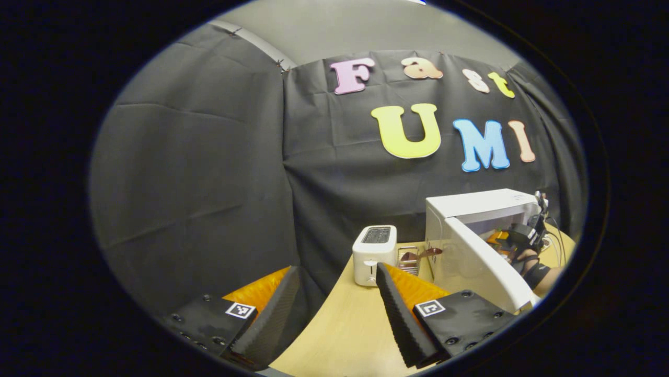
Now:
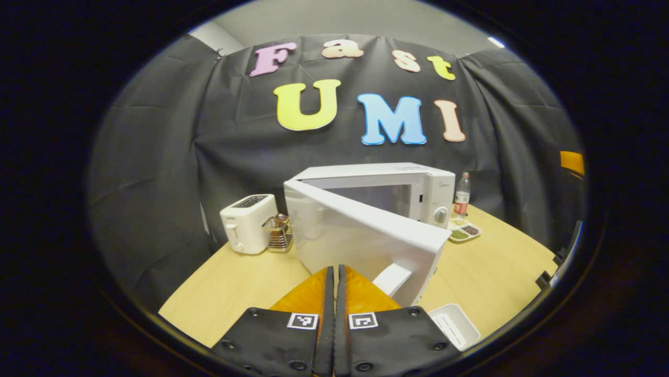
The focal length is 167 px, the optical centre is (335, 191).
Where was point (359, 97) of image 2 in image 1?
[455, 123]
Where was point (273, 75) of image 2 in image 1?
[361, 95]
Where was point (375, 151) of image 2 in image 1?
[473, 177]
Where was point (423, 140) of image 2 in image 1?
[507, 164]
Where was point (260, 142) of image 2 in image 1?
[368, 168]
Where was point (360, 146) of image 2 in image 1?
[461, 174]
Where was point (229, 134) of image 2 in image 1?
[329, 158]
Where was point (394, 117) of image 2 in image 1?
[485, 142]
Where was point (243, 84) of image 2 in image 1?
[330, 103]
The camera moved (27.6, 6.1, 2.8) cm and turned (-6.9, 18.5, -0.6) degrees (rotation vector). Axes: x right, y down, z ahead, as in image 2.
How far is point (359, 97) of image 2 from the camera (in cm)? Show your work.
Match in image 1: (455, 123)
Lens distortion: too large to triangulate
Depth ≈ 72.5 cm
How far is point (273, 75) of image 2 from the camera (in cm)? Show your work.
Match in image 1: (361, 95)
Lens distortion: too large to triangulate
Depth ≈ 67.6 cm
